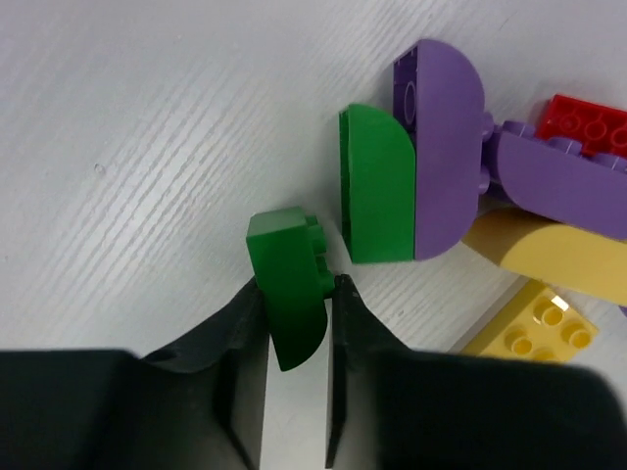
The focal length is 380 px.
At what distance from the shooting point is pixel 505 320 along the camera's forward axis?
0.151 meters

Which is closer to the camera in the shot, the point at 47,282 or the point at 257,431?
the point at 257,431

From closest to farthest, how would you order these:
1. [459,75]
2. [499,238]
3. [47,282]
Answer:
[459,75] < [499,238] < [47,282]

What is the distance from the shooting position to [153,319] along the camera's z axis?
154 mm

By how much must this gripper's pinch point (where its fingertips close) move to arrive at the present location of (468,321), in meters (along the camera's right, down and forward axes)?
(0.070, 0.016, 0.007)

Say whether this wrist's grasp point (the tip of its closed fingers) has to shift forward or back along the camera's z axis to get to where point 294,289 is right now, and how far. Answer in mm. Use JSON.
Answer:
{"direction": "back", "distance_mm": 27}

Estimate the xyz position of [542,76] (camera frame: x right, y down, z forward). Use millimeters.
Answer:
(80, -57, 131)

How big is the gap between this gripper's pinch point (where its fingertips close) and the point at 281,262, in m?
0.032

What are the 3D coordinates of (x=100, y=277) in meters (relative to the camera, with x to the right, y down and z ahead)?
(-0.082, 0.014, 0.149)

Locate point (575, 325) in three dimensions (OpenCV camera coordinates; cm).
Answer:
(10.3, 3.3, 14.7)

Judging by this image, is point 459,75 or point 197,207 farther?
point 197,207

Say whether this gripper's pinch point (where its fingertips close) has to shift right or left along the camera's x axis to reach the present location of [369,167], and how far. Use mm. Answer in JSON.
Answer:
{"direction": "right", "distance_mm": 23}

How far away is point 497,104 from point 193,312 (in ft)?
0.452

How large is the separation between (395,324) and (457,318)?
0.025m

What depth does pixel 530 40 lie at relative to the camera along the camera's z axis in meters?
0.128

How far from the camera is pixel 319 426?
169mm

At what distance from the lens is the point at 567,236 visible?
11.5 cm

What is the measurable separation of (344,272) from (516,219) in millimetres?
63

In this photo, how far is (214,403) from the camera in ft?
0.217

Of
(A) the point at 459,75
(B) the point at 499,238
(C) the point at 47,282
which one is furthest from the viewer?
(C) the point at 47,282

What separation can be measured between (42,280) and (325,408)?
0.127 meters

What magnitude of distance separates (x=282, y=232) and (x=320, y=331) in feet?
0.118

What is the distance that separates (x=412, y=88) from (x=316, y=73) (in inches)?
1.45

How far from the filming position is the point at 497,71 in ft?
0.427

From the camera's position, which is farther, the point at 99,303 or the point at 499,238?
the point at 99,303

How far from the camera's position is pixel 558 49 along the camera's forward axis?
0.421ft

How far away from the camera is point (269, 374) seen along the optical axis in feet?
0.531
